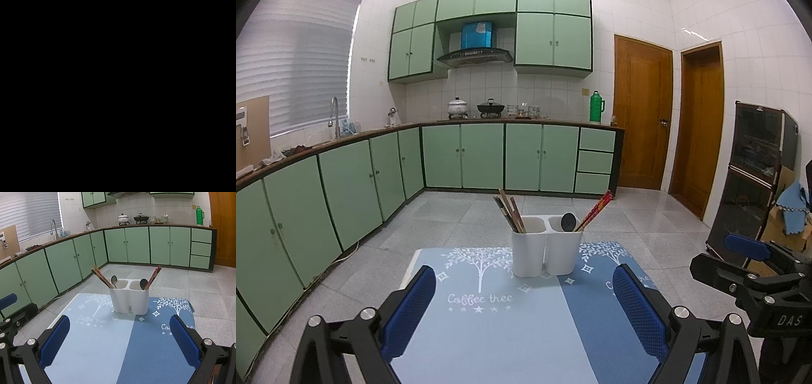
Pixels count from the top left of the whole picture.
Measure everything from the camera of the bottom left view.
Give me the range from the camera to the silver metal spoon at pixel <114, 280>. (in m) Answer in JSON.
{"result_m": 0.48}
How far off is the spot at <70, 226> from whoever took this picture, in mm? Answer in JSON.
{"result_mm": 2143}
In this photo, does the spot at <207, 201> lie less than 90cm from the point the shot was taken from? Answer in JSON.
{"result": false}
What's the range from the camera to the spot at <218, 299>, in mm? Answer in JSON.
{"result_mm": 1112}
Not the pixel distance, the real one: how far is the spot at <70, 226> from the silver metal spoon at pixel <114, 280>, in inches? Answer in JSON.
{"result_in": 90}
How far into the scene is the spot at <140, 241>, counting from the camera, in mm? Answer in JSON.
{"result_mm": 2049}
